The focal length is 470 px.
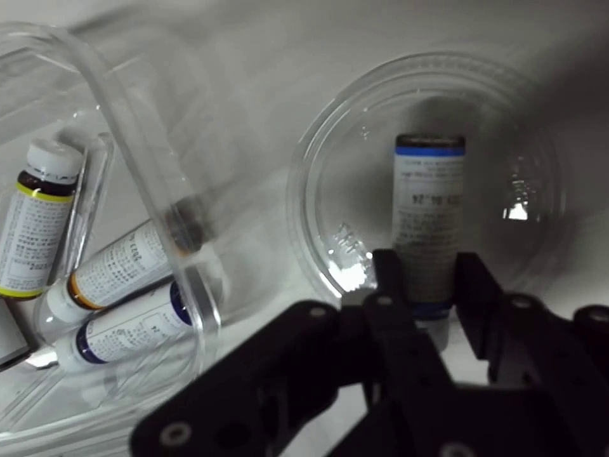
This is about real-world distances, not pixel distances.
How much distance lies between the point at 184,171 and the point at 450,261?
0.445 ft

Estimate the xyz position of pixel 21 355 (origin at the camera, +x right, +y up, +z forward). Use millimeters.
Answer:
(-148, -67, 259)

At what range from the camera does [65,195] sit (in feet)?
0.759

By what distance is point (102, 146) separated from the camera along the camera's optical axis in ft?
0.780

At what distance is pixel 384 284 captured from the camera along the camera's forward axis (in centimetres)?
13.9

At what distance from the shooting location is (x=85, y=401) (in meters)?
0.265

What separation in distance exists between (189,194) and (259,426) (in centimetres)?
16.4

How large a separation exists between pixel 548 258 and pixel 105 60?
0.224m

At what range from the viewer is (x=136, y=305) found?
22.9 cm

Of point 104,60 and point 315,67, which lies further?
point 104,60

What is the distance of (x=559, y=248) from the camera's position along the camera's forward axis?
19.6cm

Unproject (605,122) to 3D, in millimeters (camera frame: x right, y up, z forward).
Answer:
(124, 44, 182)

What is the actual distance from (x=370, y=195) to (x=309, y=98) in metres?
0.051

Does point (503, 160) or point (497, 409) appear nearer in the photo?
point (497, 409)

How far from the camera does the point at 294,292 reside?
0.230 metres

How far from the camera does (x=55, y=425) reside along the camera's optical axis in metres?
0.273

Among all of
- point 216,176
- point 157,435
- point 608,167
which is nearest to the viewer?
point 157,435

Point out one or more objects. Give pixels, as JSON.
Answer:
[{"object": "clear container", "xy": [125, 120]}]
